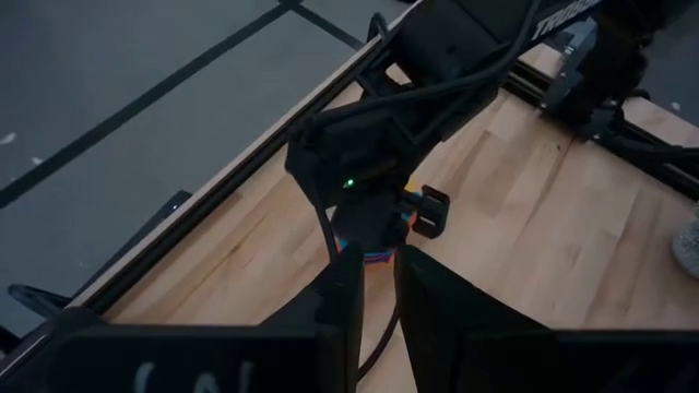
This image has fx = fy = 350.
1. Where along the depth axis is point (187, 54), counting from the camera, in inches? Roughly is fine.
70 in.
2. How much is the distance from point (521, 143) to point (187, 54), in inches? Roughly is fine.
68 in.
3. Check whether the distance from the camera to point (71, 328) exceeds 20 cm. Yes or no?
Yes.
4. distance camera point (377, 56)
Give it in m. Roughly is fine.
0.26 m.
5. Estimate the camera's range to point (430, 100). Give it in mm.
236 mm.
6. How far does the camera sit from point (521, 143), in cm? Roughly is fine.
64 cm.
